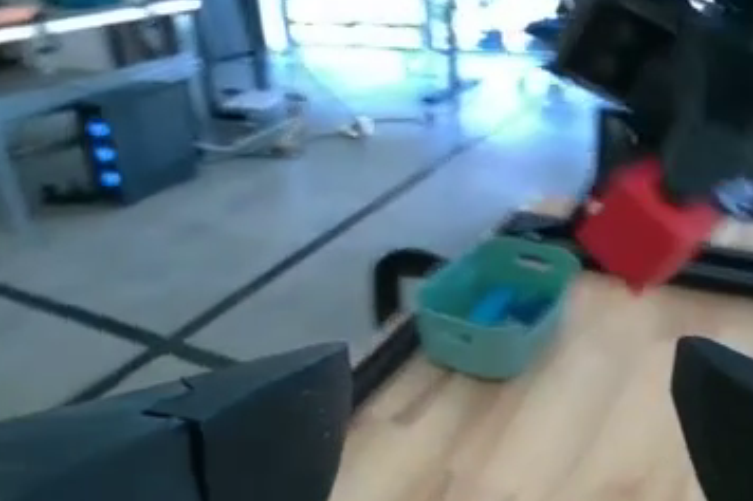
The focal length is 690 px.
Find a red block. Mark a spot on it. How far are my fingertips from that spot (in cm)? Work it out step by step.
Where the fingertips would meet: pixel (510, 372), depth ≈ 11.0 cm
Red block: pixel (639, 233), depth ≈ 23.1 cm
Ahead = object depth − fingertip depth = 23.1 − 11.0 = 12.1 cm
Right of the fingertips ≈ 5.5 cm
Down from the fingertips ≈ -2.5 cm
Distance = √(ahead² + right² + down²) = √(12.1² + 5.5² + (-2.5)²) = 13.5 cm
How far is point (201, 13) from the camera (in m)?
4.05
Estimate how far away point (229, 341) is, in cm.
224.5
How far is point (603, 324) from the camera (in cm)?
64.2
